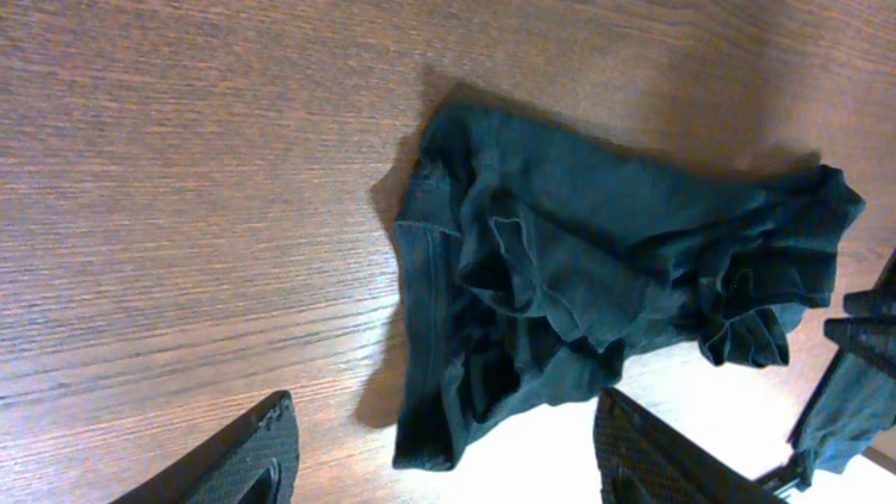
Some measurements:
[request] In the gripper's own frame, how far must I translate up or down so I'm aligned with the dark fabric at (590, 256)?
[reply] Down 3.5 centimetres
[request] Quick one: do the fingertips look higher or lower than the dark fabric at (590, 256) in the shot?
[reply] Lower
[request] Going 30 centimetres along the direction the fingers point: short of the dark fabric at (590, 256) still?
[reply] No
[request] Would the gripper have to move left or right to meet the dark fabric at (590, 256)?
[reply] Right
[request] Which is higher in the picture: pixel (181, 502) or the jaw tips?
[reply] The jaw tips
